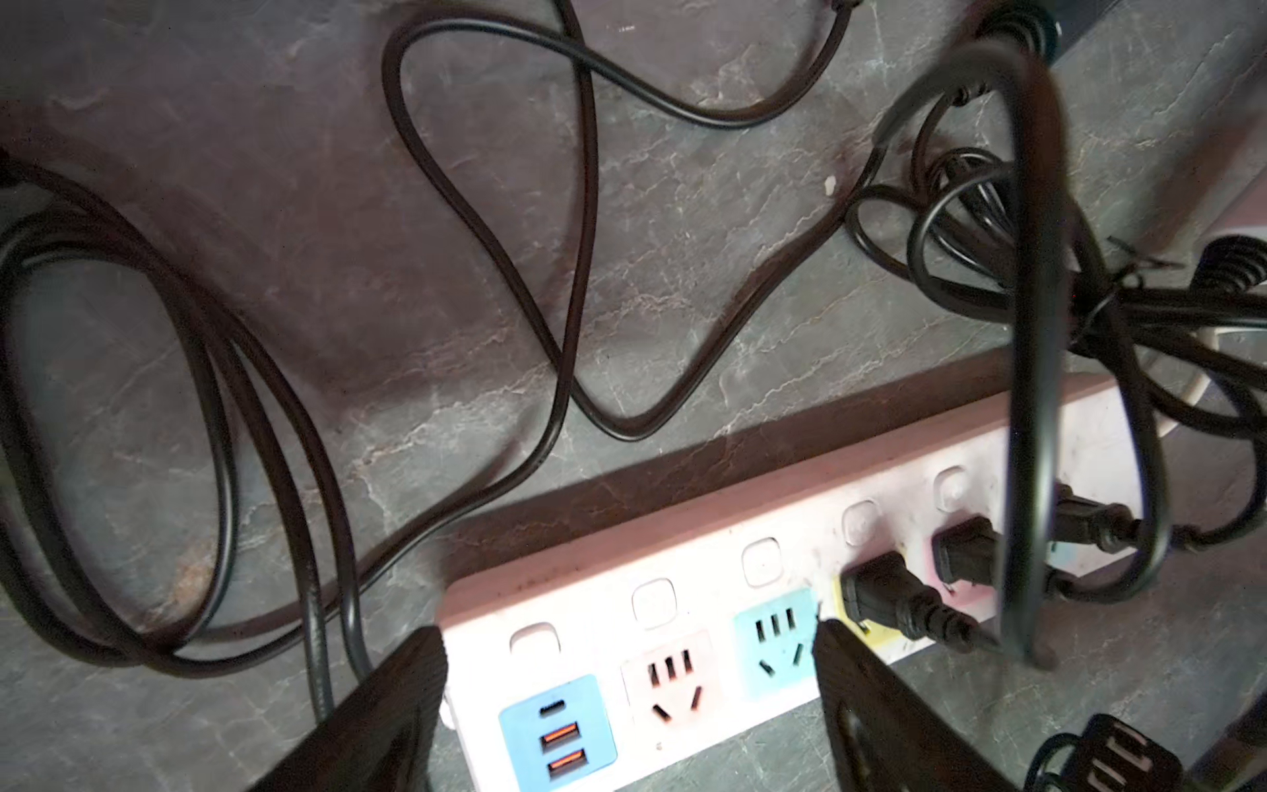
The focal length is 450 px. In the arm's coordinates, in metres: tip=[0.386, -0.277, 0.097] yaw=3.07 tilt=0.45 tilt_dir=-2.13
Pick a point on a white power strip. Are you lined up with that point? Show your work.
White power strip: pixel (627, 645)
Going straight down, the gripper lands at: (583, 514)
Gap right in the picture ~ 0.011 m
Gap up in the picture ~ -0.034 m
Picture right, in the arm's axes = (cos(yaw), sin(yaw)) = (cos(3.07), sin(3.07)) = (-0.997, 0.072)
Picture up, in the arm's axes = (-sin(yaw), cos(yaw)) = (-0.072, -0.997)
Move = gap right * picture right + gap up * picture up = 0.011 * (-0.997, 0.072) + (-0.034) * (-0.072, -0.997) = (-0.009, 0.035) m
Goal = tip + move = (0.386, -0.277) + (-0.009, 0.035) = (0.377, -0.242) m
Distance to move = sqrt((-0.009)**2 + 0.035**2) = 0.036 m
Lined up (within 0.02 m)? 0.036 >= 0.02, so no
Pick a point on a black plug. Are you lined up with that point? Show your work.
Black plug: pixel (891, 598)
Going straight down, the gripper lands at: (583, 514)
Gap right in the picture ~ 0.102 m
Gap up in the picture ~ -0.022 m
Picture right, in the arm's axes = (cos(yaw), sin(yaw)) = (cos(3.07), sin(3.07)) = (-0.997, 0.072)
Picture up, in the arm's axes = (-sin(yaw), cos(yaw)) = (-0.072, -0.997)
Move = gap right * picture right + gap up * picture up = 0.102 * (-0.997, 0.072) + (-0.022) * (-0.072, -0.997) = (-0.100, 0.029) m
Goal = tip + move = (0.386, -0.277) + (-0.100, 0.029) = (0.286, -0.248) m
Distance to move = sqrt((-0.100)**2 + 0.029**2) = 0.104 m
Lined up (within 0.02 m)? 0.104 >= 0.02, so no
